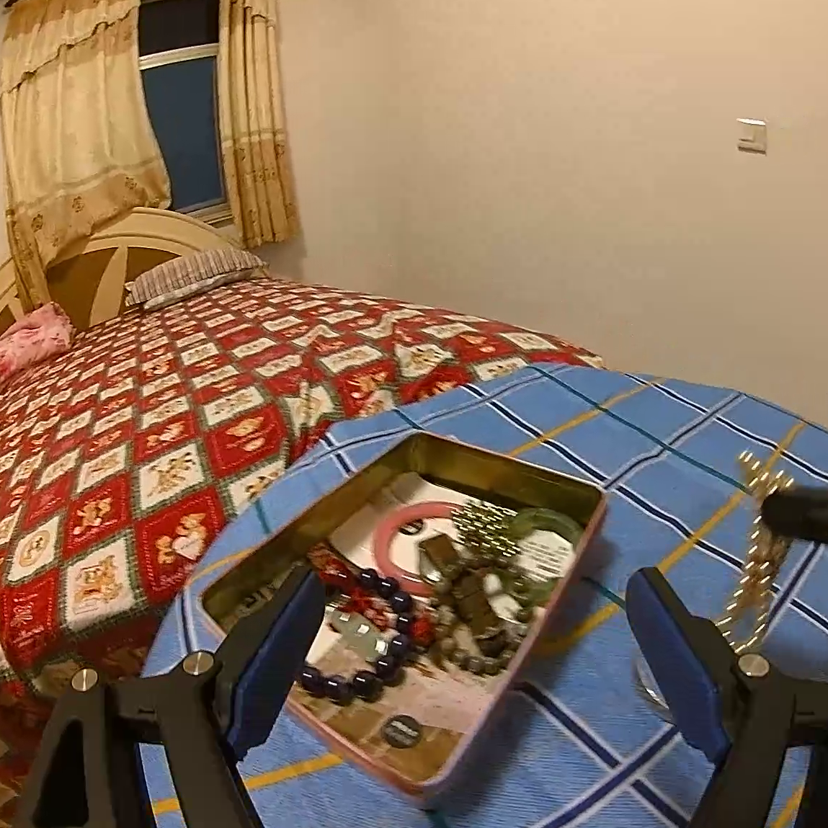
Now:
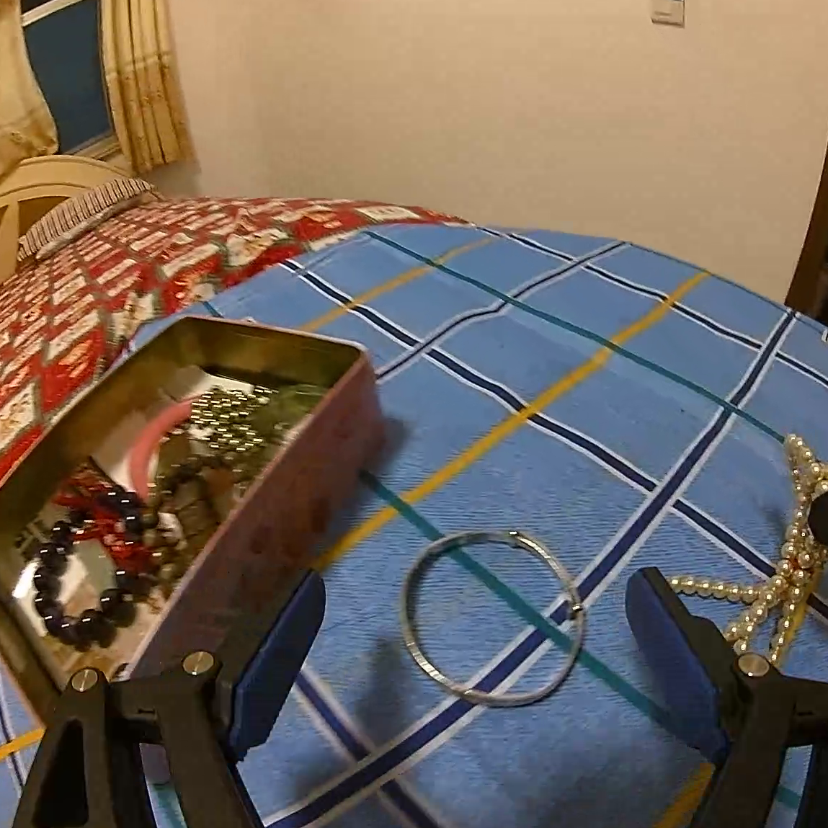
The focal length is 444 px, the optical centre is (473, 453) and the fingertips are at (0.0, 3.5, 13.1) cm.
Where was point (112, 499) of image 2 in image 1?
[366, 580]
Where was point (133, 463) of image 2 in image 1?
[376, 550]
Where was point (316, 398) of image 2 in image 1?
[552, 521]
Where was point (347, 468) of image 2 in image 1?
[579, 576]
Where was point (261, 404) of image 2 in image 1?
[510, 521]
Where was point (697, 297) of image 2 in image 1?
[798, 445]
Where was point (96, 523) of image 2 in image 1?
[354, 599]
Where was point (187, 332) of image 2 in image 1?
[418, 446]
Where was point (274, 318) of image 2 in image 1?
[477, 440]
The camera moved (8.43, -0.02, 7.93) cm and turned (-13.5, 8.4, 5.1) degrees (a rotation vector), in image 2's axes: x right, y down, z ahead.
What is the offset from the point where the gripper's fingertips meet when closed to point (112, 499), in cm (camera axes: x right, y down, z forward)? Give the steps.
In image 1: (366, 580)
Lens distortion: too large to triangulate
Estimated depth ≈ 16.2 cm
Right of the camera ≈ -17.6 cm
Down from the camera ≈ 2.3 cm
Offset = (right, down, depth) − fingertips = (-17.6, 2.3, 16.2) − (0.0, 3.5, 13.1) = (-17.6, -1.2, 3.1) cm
Between the fingers? no
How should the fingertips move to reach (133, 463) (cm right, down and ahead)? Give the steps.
In image 1: (376, 550)
Lens distortion: too large to triangulate
Estimated depth ≈ 18.5 cm
Right of the camera ≈ -18.1 cm
Down from the camera ≈ 0.5 cm
Offset = (right, down, depth) − fingertips = (-18.1, 0.5, 18.5) − (0.0, 3.5, 13.1) = (-18.1, -3.0, 5.4) cm
Between the fingers? no
